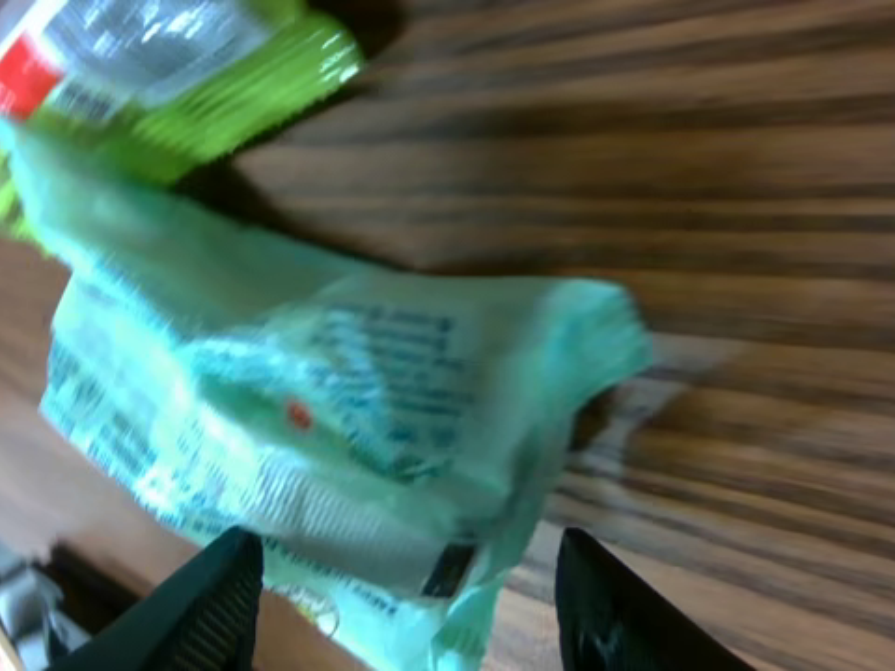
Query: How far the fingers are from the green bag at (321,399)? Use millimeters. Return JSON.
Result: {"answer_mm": 29}
